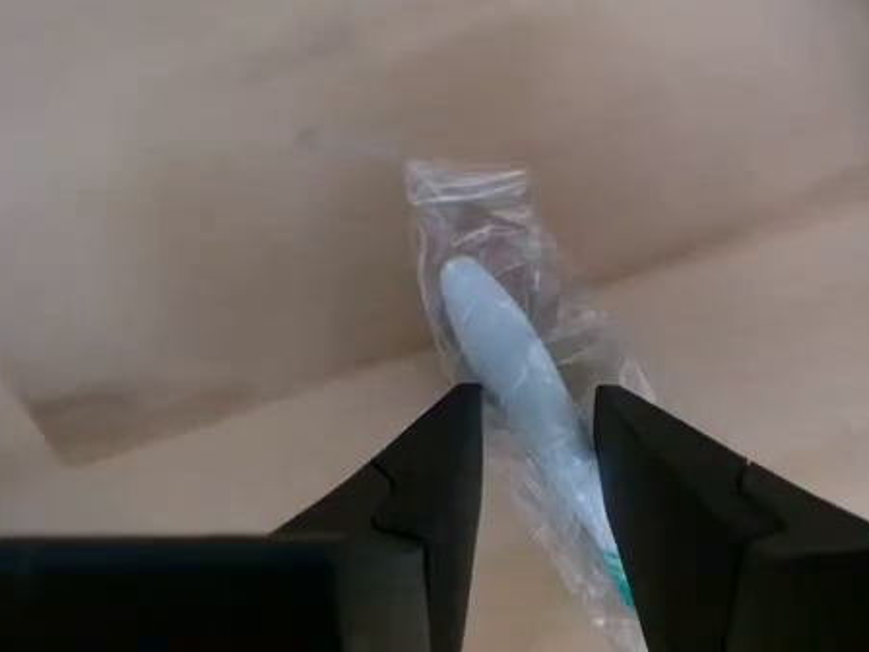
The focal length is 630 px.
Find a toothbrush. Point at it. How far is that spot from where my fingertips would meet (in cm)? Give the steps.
Where the fingertips would meet: pixel (542, 418), depth ≈ 11.0 cm
Toothbrush: pixel (507, 358), depth ≈ 10.6 cm
Ahead = object depth − fingertip depth = 10.6 − 11.0 = -0.4 cm
Right of the fingertips ≈ -0.6 cm
Down from the fingertips ≈ -1.1 cm
Distance = √(ahead² + right² + down²) = √((-0.4)² + (-0.6)² + (-1.1)²) = 1.3 cm
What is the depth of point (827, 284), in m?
0.120
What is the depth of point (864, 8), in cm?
10.0
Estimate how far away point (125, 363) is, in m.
0.113
